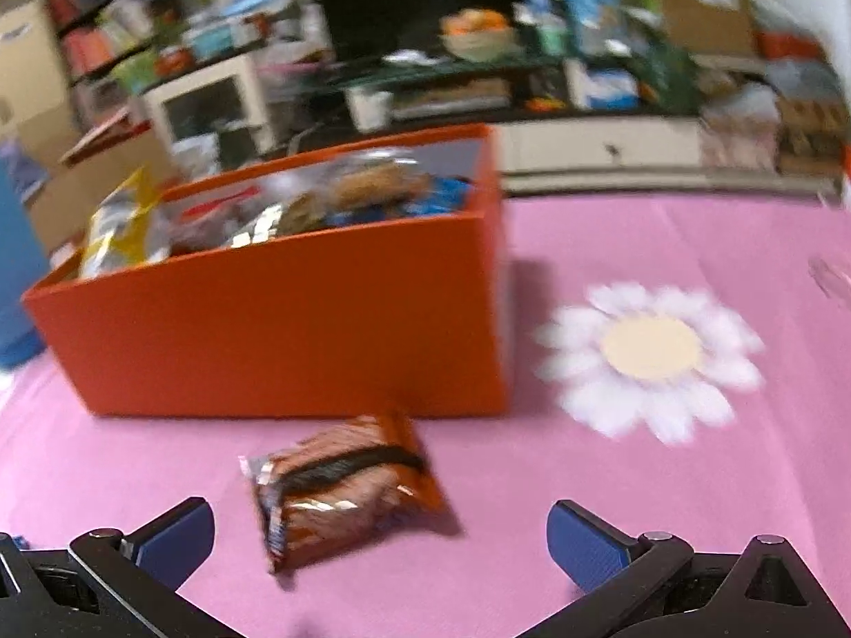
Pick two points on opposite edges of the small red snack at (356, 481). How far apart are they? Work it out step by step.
Physical size: about 7.2 cm
Opposite edges: (260, 516), (424, 457)
Size in pixels = sqrt((424 - 260)^2 + (516 - 457)^2) = 174 px
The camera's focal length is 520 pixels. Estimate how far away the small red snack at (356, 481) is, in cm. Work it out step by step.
Distance from the camera = focal length * physical size / size in pixels = 520 * 7.2 / 174 = 21.5 cm
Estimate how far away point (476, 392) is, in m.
0.23
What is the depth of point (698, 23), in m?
1.03
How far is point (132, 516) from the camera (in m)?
0.24
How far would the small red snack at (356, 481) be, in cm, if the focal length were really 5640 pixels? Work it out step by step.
Distance from the camera = focal length * physical size / size in pixels = 5640 * 7.2 / 174 = 233.4 cm
